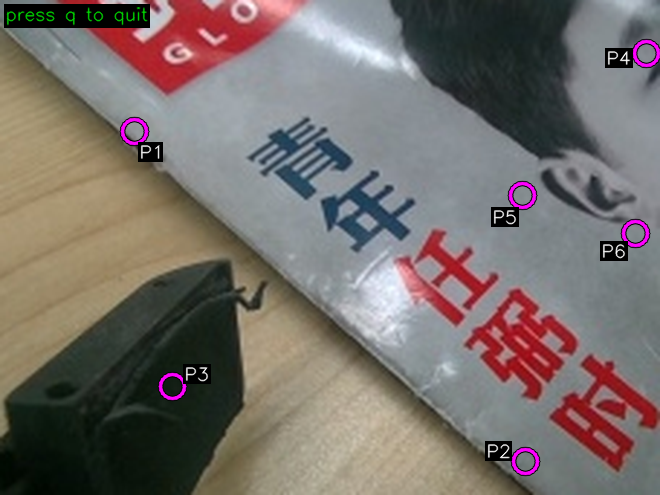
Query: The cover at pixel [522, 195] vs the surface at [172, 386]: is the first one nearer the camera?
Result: No.
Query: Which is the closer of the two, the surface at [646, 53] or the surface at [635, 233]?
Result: surface at [635, 233]
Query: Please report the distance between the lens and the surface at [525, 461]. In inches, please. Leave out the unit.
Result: 4.2
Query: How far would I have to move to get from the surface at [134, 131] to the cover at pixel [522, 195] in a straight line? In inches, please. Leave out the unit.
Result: 3.4
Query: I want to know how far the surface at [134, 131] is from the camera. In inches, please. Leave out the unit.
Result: 5.8
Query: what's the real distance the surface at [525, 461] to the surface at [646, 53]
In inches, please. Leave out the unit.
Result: 4.2
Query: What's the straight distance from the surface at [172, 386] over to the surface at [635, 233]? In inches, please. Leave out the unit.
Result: 3.9
